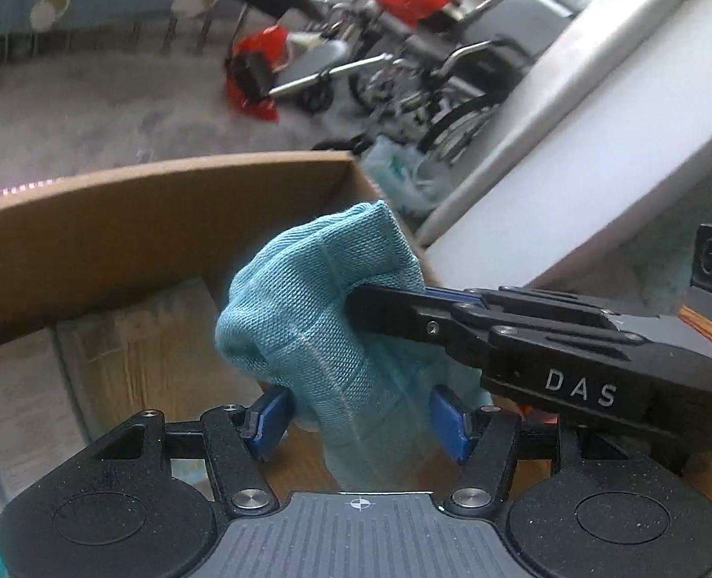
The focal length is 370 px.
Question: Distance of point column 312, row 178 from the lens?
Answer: 21.9 cm

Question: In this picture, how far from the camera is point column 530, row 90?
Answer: 78.9 cm

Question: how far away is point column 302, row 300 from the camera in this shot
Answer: 12.7 cm

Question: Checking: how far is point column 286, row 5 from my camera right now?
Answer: 76.3 cm

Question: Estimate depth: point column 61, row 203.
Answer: 12.1 cm

